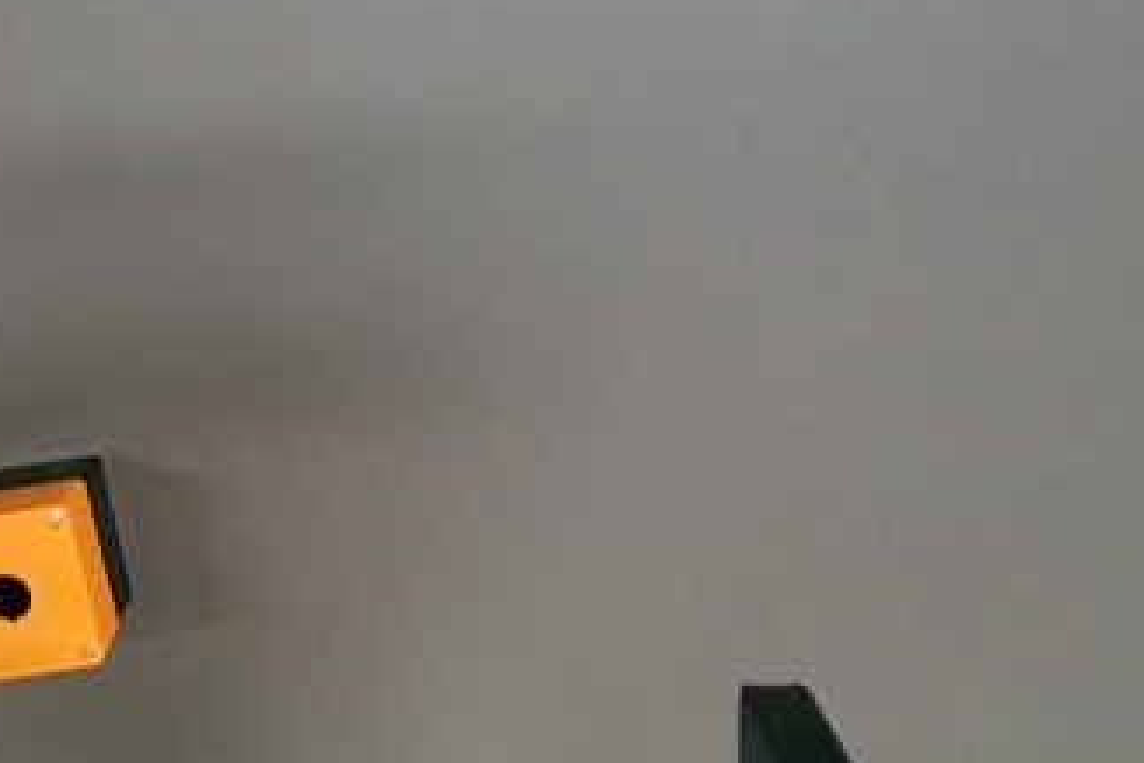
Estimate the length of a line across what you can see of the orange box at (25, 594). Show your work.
True span ≈ 9.5 cm
Opposite edges: (5, 469), (38, 673)
Span in the image = √((38 − 5)² + (673 − 469)²) = 207 px
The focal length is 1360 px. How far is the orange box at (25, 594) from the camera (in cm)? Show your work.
Depth = focal length × true span ÷ span in the image = 1360 × 9.5 ÷ 207 = 62.4 cm
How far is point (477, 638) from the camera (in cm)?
66.8
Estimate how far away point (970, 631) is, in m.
0.665
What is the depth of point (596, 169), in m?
0.621
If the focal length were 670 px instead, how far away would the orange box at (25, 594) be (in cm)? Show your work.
Depth = focal length × true span ÷ span in the image = 670 × 9.5 ÷ 207 = 30.7 cm
